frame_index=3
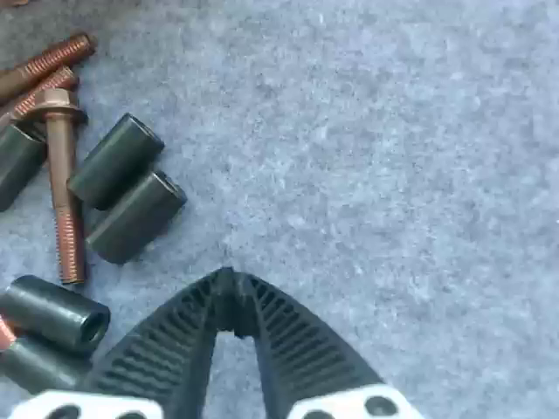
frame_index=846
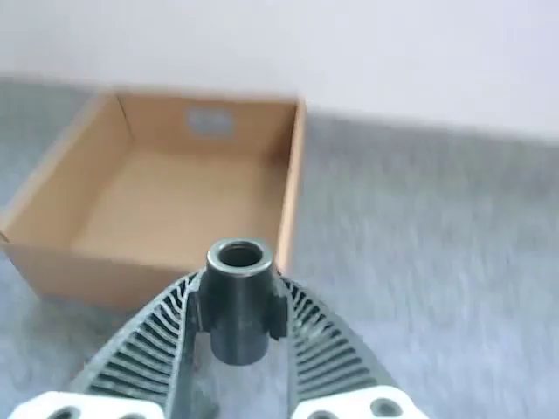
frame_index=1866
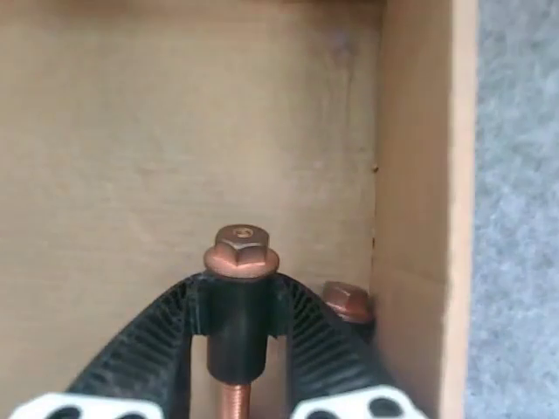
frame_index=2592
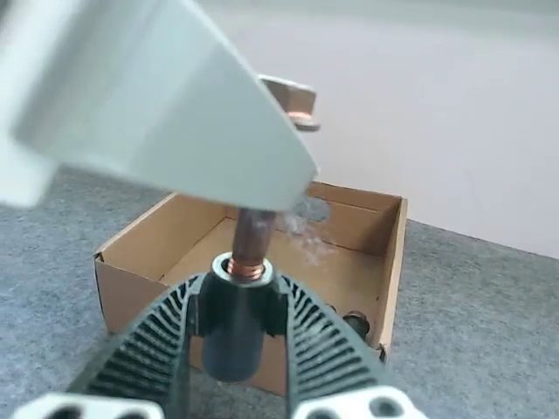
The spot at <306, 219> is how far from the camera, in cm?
39 cm

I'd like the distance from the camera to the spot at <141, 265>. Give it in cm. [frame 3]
15 cm

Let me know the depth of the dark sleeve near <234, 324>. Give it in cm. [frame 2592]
11 cm

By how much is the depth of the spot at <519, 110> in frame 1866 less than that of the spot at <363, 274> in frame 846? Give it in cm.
16 cm

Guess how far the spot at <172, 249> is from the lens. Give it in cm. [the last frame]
33 cm

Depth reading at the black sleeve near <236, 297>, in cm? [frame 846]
10 cm

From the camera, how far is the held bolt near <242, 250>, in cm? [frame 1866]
11 cm

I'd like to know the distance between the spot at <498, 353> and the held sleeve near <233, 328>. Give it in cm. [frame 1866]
9 cm

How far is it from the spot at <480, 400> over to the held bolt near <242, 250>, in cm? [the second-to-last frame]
10 cm

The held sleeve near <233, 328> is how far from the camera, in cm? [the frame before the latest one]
11 cm

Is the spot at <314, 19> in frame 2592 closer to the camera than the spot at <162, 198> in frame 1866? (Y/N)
N

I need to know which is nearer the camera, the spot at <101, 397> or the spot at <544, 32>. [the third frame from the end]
The spot at <101, 397>

